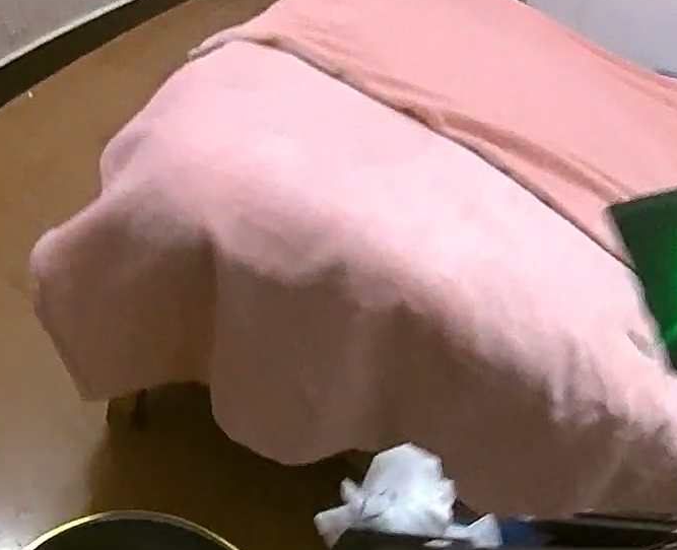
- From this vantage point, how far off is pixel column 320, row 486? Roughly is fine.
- roughly 80 cm
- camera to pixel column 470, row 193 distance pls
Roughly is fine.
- roughly 64 cm
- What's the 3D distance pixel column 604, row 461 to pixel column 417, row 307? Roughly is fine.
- roughly 23 cm
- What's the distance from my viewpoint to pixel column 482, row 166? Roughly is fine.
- roughly 73 cm
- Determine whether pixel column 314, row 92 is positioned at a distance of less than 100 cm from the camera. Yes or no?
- yes
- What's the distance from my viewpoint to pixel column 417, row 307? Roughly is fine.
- roughly 44 cm
